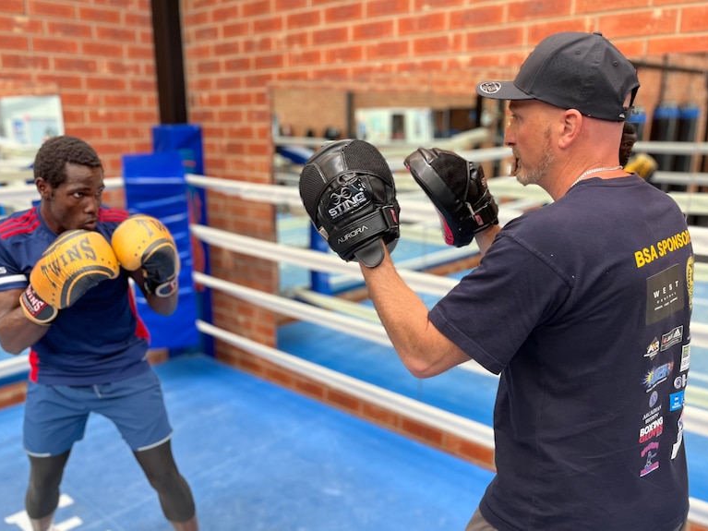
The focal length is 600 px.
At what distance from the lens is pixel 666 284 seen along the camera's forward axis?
3.27 ft

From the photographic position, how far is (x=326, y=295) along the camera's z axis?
11.3ft

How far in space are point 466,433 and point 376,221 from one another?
141 cm

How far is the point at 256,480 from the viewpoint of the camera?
7.96ft

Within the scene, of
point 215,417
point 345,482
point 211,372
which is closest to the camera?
point 345,482

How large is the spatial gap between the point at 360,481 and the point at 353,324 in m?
0.64

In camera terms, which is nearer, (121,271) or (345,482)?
(121,271)

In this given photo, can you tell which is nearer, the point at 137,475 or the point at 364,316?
the point at 137,475

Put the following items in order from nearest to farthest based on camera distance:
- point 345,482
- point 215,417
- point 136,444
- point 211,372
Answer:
point 136,444 < point 345,482 < point 215,417 < point 211,372

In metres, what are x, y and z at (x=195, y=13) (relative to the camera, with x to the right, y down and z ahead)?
(-0.89, -1.41, 3.33)

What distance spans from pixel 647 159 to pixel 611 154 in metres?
2.42

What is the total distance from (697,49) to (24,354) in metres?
3.22

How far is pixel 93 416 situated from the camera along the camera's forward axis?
297 cm

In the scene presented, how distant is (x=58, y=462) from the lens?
5.76ft

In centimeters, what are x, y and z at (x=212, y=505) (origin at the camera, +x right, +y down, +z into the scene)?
(-54, 92, 228)

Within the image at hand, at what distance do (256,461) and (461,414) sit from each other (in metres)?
0.97

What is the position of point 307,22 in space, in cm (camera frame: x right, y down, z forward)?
(-22, -114, 281)

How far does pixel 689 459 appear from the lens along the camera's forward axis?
2477 mm

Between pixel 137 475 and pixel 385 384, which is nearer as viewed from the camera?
pixel 137 475

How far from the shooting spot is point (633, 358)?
3.21 feet

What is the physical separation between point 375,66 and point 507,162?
1441 millimetres

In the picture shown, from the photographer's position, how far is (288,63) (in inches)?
116

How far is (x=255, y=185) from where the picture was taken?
9.22 ft
